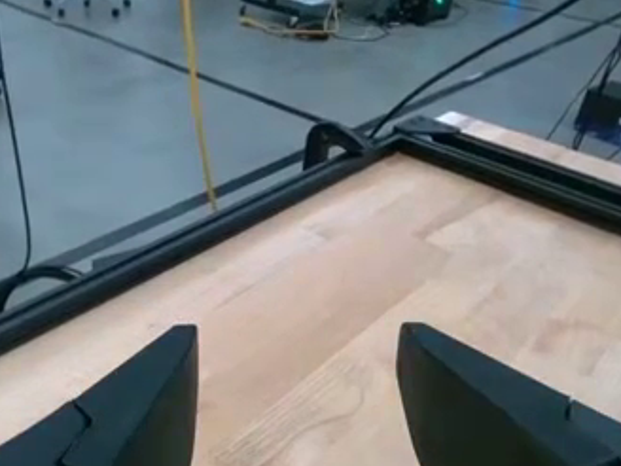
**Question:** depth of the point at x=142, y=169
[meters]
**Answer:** The depth is 2.485 m.

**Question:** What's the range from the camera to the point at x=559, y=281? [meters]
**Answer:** Roughly 0.558 m from the viewpoint.

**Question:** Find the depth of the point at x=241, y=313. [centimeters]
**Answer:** 47.4 cm, roughly.

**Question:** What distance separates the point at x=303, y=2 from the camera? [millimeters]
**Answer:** Close to 4348 mm.

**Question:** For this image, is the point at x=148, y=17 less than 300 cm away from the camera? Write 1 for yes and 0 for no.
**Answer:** 0

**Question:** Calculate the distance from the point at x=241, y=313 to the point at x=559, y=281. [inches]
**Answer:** The distance is about 11.1 in.

